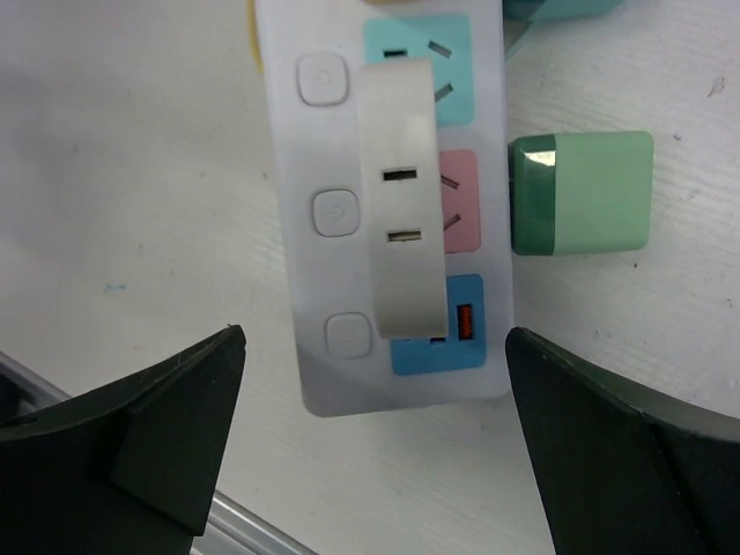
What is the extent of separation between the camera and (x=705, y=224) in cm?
16.5

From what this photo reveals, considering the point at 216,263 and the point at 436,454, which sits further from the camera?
the point at 216,263

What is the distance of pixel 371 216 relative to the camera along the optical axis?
96 millimetres

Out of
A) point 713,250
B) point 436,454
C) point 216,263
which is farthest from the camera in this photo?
point 216,263

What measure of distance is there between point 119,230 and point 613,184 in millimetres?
244

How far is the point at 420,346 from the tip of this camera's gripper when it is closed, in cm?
1.8

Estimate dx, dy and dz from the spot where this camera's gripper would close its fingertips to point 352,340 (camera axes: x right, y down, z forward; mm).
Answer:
(-8, 1, 7)

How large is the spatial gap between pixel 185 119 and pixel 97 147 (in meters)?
0.061

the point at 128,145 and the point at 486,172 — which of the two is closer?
the point at 486,172

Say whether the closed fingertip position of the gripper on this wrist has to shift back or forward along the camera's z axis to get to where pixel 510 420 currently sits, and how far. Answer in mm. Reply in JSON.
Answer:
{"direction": "forward", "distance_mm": 49}

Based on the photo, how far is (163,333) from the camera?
0.252m

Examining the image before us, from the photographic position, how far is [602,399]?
0.285 feet

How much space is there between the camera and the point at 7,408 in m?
0.290

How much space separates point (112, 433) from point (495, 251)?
4.75 inches

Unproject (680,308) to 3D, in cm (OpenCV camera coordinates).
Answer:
(11.5, 0.9, 17.2)

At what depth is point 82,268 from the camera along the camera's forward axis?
10.38 inches

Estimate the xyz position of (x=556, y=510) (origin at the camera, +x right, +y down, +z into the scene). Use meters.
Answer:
(0.043, 0.055, 0.109)

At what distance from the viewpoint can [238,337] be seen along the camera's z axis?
0.145m

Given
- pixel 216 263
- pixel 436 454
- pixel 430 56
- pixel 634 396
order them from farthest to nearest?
1. pixel 216 263
2. pixel 436 454
3. pixel 430 56
4. pixel 634 396

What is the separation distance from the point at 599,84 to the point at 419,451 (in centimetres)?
17.2

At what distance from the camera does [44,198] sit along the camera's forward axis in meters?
0.265

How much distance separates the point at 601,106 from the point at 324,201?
0.112 m

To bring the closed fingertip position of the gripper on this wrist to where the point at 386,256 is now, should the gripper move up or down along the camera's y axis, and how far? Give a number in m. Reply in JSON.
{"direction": "up", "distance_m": 0.024}

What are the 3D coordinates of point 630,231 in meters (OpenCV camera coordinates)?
(0.084, -0.018, 0.150)

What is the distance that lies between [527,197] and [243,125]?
141 millimetres

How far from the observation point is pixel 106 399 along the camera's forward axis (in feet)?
0.284
